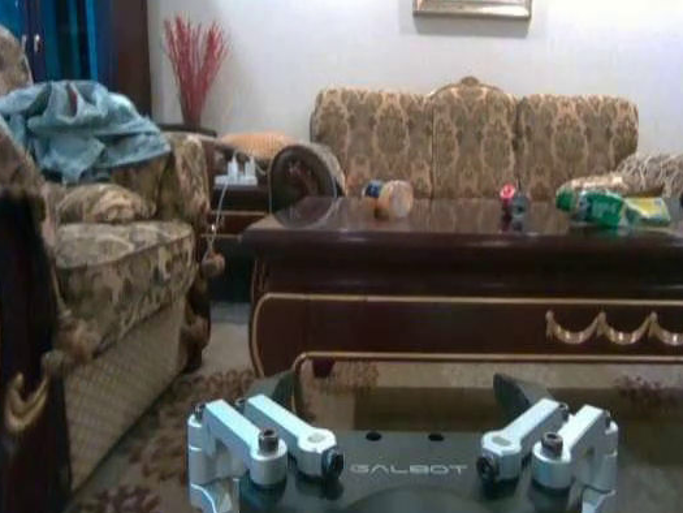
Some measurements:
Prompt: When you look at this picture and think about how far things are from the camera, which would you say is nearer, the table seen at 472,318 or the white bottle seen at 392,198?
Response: table

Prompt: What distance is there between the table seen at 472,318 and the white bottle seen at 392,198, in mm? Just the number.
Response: 280

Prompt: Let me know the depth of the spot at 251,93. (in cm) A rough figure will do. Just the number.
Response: 288

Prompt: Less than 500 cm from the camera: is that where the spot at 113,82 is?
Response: Yes.

